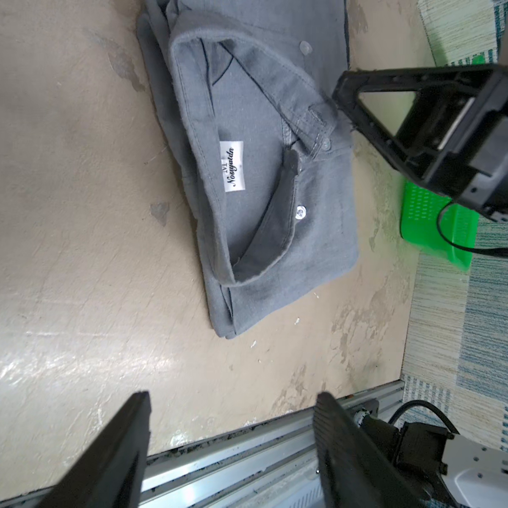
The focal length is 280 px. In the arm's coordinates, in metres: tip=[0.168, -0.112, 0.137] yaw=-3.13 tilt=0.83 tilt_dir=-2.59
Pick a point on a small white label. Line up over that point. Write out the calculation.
Small white label: at (229, 147)
Where the gripper would land: (92, 316)
Error right in the image: about 0.084 m
Error up in the image: about 0.109 m
Image right, in the arm's axes = (cos(yaw), sin(yaw)) = (cos(-3.13), sin(-3.13)) = (-1.000, -0.012)
Image up, in the arm's axes = (-sin(yaw), cos(yaw)) = (0.012, -1.000)
Move = error right * image right + error up * image up = 0.084 * (-1.000, -0.012) + 0.109 * (0.012, -1.000) = (-0.083, -0.110) m
Target = tip + move = (0.168, -0.112) + (-0.083, -0.110) = (0.085, -0.222) m
Length of the move = sqrt((-0.083)^2 + (-0.110)^2) = 0.138 m
Lined up before the move (within 0.02 m)? 0.138 >= 0.02, so no
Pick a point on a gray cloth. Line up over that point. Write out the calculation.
Gray cloth: at (246, 62)
Where the gripper would land: (92, 316)
Error right in the image: about 0.092 m
Error up in the image: about 0.164 m
Image right, in the arm's axes = (cos(yaw), sin(yaw)) = (cos(-3.13), sin(-3.13)) = (-1.000, -0.012)
Image up, in the arm's axes = (-sin(yaw), cos(yaw)) = (0.012, -1.000)
Move = error right * image right + error up * image up = 0.092 * (-1.000, -0.012) + 0.164 * (0.012, -1.000) = (-0.090, -0.165) m
Target = tip + move = (0.168, -0.112) + (-0.090, -0.165) = (0.078, -0.277) m
Length of the move = sqrt((-0.090)^2 + (-0.165)^2) = 0.188 m
Lined up before the move (within 0.02 m)? 0.188 >= 0.02, so no
